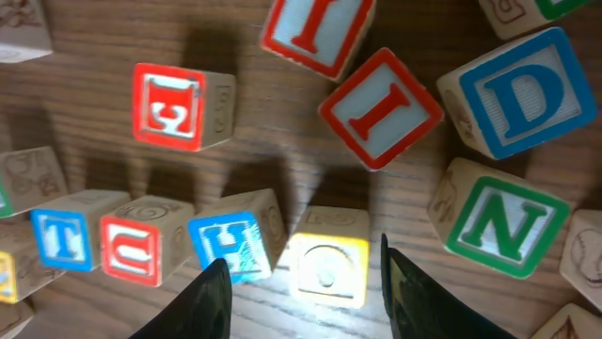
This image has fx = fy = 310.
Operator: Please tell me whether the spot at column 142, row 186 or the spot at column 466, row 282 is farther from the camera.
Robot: the spot at column 142, row 186
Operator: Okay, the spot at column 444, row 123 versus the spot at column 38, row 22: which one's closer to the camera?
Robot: the spot at column 444, row 123
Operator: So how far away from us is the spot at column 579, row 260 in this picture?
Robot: approximately 0.116 m
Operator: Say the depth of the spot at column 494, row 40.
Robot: approximately 0.115 m
